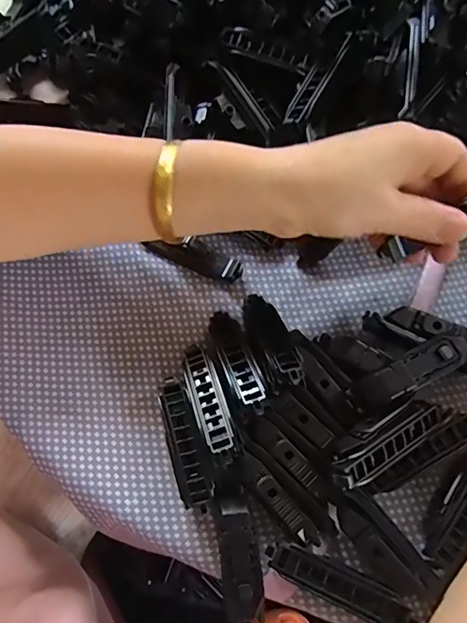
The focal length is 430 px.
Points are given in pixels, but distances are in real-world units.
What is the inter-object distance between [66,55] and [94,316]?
0.678 feet

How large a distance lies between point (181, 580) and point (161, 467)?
2.607ft

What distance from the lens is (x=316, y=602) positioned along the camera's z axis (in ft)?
0.785

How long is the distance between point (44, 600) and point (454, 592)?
9.84 inches

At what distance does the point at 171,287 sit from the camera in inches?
11.96

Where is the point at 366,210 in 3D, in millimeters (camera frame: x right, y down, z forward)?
(65, -48, 241)

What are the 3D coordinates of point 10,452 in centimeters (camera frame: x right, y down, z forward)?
(-16.9, 10.7, 29.6)

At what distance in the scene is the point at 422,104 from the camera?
13.36 inches

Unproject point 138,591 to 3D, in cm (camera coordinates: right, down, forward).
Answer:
(-20.7, 61.6, 85.1)

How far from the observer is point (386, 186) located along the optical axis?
23.8 cm

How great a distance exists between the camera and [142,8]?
329mm

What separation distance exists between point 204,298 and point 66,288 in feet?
0.320

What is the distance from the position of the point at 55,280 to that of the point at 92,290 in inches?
1.12

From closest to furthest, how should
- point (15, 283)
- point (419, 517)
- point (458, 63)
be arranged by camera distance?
point (419, 517), point (15, 283), point (458, 63)

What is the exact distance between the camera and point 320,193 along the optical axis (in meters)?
0.229

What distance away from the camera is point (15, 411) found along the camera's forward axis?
10.22 inches

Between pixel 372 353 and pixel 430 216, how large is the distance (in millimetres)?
81

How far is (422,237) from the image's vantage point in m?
0.257

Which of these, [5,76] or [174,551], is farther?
[5,76]

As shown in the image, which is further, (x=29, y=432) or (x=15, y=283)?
(x=15, y=283)

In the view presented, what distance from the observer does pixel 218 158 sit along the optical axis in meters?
0.234

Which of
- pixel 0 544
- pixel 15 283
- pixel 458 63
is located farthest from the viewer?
pixel 458 63

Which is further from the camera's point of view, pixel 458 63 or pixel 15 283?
pixel 458 63
